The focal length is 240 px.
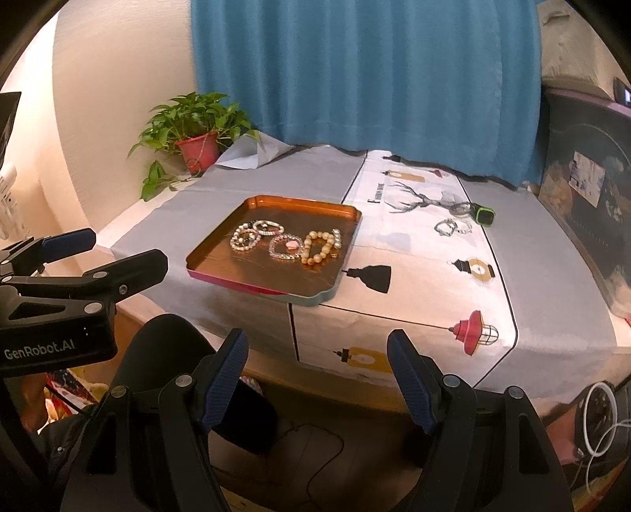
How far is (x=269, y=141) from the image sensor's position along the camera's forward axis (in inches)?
28.92

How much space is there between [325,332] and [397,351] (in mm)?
239

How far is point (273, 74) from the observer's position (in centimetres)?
65.8

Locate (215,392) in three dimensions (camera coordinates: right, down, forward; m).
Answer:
(-0.035, 0.044, 0.071)

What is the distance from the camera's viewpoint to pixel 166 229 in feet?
1.568

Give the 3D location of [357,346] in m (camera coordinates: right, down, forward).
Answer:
(0.057, 0.113, 0.327)

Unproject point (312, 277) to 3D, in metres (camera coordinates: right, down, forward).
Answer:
(-0.006, 0.015, 0.346)

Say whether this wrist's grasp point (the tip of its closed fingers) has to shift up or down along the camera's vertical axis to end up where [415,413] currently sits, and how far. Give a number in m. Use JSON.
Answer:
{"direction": "down", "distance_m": 0.018}

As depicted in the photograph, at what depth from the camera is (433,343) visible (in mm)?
279

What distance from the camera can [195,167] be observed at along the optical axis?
0.711 metres

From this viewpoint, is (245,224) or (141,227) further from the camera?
(141,227)

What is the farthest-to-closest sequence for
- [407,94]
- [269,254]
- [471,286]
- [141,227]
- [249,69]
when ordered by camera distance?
[249,69]
[407,94]
[141,227]
[269,254]
[471,286]

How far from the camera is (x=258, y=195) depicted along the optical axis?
52.1 cm

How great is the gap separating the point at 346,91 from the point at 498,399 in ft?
2.790

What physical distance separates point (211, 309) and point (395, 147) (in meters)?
0.747

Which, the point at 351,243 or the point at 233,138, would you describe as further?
the point at 233,138

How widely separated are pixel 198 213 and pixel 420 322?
1.697 feet

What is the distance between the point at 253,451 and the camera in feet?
1.698

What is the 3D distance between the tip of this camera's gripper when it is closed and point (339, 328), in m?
0.194

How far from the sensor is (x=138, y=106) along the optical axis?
0.504 m

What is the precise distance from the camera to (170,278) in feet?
1.263

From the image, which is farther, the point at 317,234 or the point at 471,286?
the point at 317,234

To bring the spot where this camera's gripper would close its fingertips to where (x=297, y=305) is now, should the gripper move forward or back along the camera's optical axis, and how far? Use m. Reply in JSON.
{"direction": "forward", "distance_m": 0.185}

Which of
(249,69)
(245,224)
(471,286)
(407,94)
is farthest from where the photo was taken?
(249,69)

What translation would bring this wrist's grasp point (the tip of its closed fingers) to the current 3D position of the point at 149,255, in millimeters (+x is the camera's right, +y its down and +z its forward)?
(-88, -43, -25)

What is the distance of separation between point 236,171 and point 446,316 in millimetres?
734

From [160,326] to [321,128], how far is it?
0.816 metres
